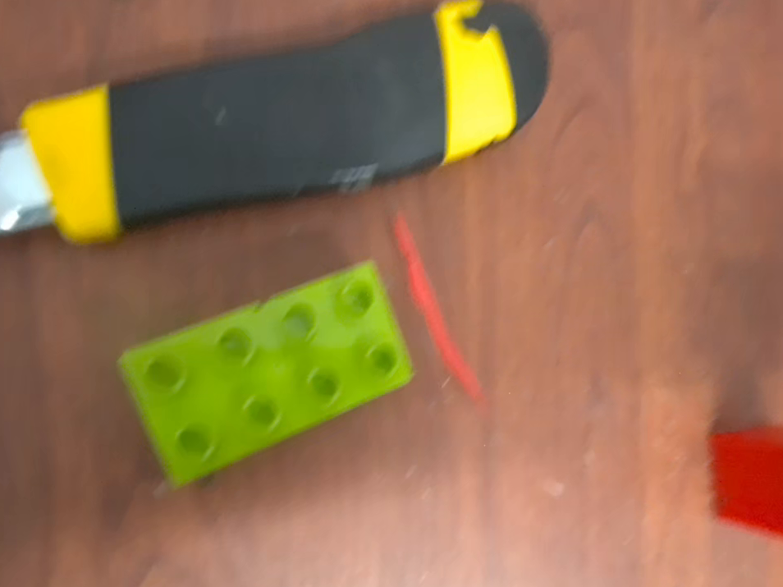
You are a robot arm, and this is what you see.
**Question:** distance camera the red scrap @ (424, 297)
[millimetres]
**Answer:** 172 millimetres.

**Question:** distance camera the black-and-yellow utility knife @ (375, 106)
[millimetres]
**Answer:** 148 millimetres.

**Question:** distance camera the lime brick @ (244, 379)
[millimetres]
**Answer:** 136 millimetres.

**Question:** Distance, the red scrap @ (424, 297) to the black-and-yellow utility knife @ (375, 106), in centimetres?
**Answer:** 5.2 centimetres.

